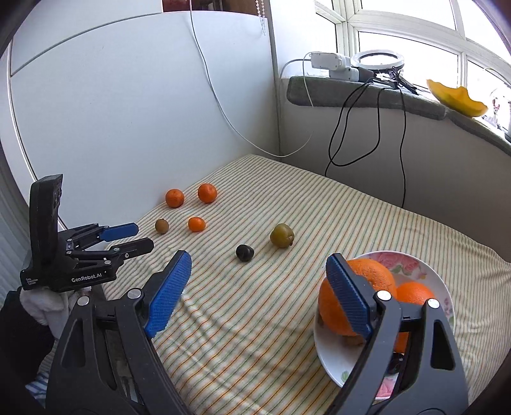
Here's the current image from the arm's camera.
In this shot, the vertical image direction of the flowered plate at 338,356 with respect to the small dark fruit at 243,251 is down.
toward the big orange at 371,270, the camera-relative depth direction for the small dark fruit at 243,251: closer
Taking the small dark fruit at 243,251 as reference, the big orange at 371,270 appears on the right side in the photo.
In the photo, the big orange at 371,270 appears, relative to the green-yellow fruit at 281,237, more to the right.
